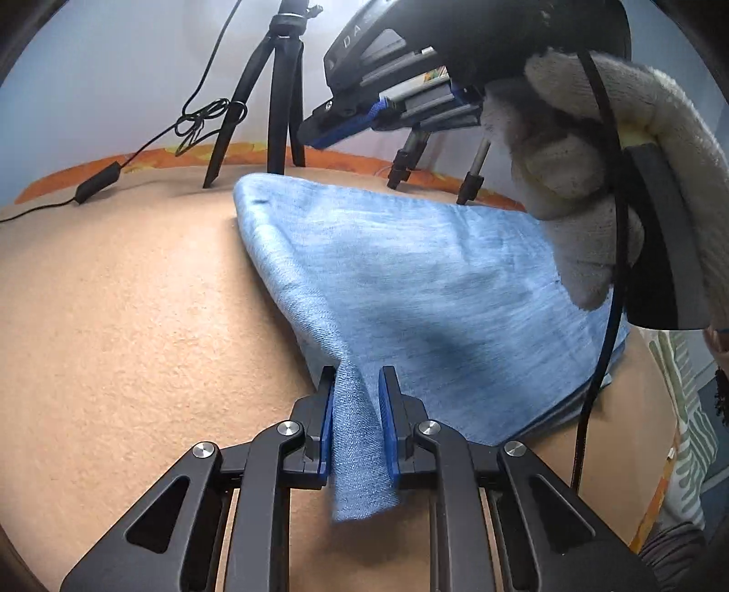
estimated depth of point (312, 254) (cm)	18.5
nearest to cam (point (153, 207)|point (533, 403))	point (533, 403)
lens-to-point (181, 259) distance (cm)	16.5
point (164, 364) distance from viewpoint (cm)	11.9
